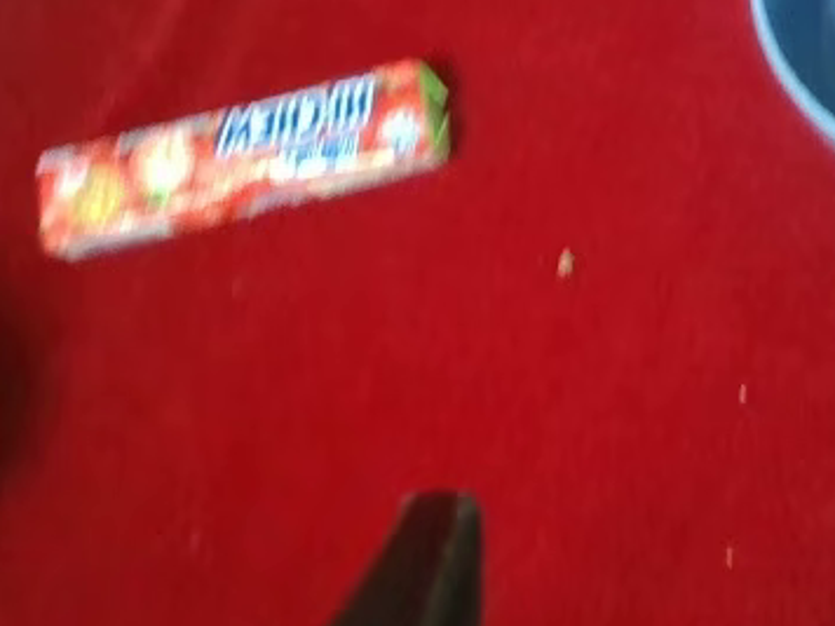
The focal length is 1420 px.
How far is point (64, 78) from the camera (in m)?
0.48
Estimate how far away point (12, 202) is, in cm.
47.0
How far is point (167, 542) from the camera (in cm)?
41.8
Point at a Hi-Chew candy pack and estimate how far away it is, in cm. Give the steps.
Position in the image: (153, 181)
Endpoints: (42, 210), (444, 109)
Apparent span = sqrt((444 - 42)^2 + (210 - 109)^2) = 414 px
True span: about 13.7 cm
Depth = focal length * true span / apparent span = 1420 * 13.7 / 414 = 47.0 cm
